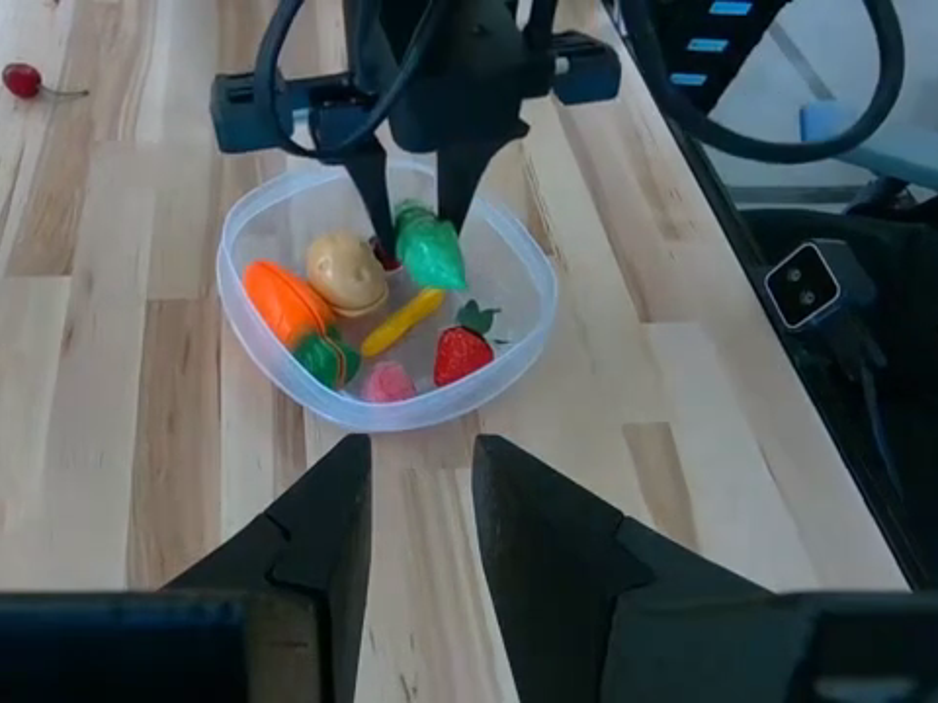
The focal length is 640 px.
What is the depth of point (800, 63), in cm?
240.2
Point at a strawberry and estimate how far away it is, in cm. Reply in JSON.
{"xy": [464, 350], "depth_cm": 35.4}
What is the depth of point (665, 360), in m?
0.403
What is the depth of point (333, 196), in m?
0.404
